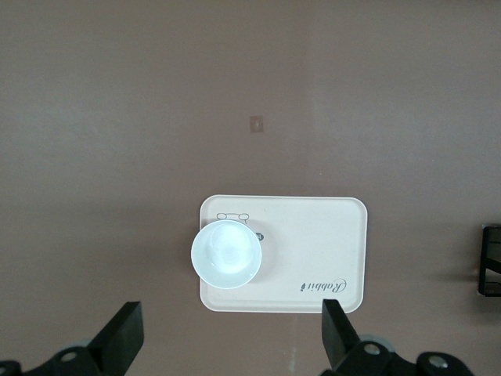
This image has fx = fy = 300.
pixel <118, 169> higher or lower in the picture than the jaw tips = Higher.
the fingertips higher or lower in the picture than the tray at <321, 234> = Lower.
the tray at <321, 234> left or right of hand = Right.
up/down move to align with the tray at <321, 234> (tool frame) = Down: 2.1 inches.
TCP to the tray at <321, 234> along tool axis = 15.6 inches.
